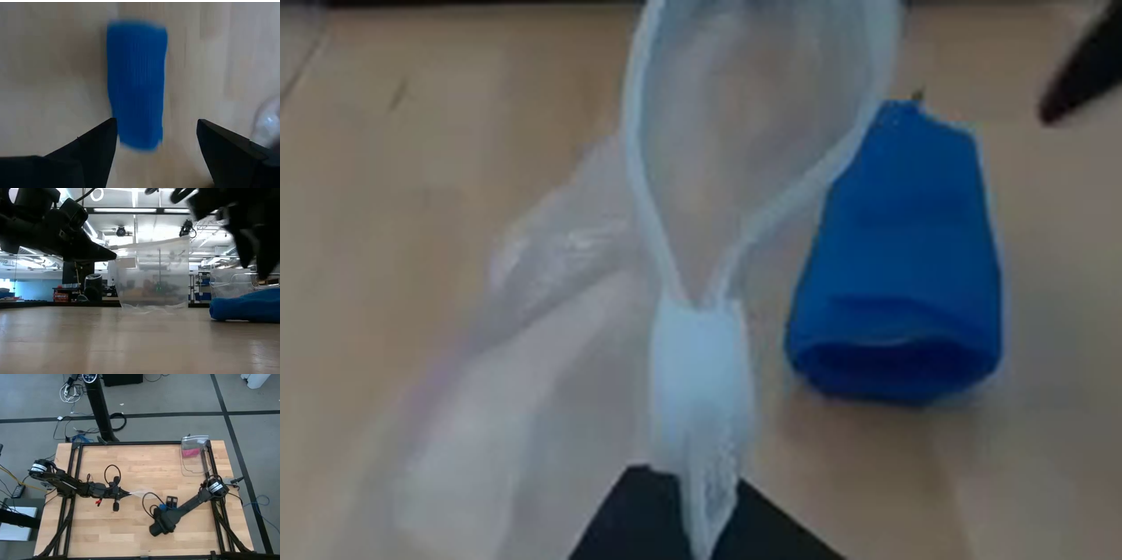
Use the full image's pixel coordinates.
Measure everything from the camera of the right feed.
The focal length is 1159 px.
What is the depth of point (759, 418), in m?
0.301
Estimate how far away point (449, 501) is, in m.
0.279
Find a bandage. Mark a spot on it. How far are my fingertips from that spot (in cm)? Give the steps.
Where the fingertips would meet: pixel (683, 525), depth: about 11.0 cm
Bandage: pixel (892, 258), depth: about 29.6 cm
Ahead = object depth - fingertip depth = 29.6 - 11.0 = 18.6 cm
Right of the fingertips: about 7.1 cm
Down from the fingertips: about -3.6 cm
Straight-line distance = sqrt(ahead^2 + right^2 + down^2) = sqrt(18.6^2 + 7.1^2 + (-3.6)^2) = 20.2 cm
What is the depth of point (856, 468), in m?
0.284
